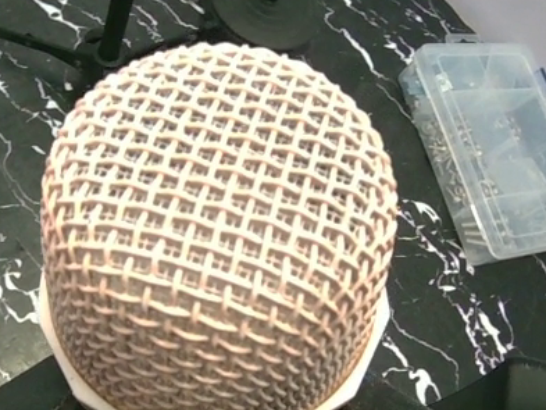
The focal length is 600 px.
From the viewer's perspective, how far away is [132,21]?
498 mm

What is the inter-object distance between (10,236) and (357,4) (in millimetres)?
406

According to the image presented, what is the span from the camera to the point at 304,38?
546 mm

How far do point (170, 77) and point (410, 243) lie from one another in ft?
1.507

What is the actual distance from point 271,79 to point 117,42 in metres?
0.353

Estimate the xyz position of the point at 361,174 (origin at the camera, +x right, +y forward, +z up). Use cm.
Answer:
(1.1, 8.0, 0.4)

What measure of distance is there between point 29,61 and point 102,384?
16.46 inches

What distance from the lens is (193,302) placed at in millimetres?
69

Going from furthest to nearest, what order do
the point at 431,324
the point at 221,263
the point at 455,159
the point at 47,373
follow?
1. the point at 455,159
2. the point at 431,324
3. the point at 47,373
4. the point at 221,263

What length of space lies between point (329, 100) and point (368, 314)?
3.0 cm

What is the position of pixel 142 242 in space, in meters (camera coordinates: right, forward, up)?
(-0.016, 0.071, -0.005)

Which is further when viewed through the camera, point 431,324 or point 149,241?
point 431,324

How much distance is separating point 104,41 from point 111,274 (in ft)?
1.201

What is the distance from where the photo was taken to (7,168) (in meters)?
0.404

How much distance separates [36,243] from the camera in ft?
1.282

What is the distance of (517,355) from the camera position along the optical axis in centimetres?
51.6

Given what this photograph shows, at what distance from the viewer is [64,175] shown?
75mm

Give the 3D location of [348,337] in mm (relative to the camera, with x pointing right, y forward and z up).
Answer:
(10, 81, -18)

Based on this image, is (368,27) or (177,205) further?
(368,27)

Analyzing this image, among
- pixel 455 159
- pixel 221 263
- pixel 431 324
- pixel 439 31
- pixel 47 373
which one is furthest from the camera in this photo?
pixel 439 31

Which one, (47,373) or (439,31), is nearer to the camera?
(47,373)

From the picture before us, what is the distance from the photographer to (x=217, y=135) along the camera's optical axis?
0.076m

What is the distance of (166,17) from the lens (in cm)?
51.3
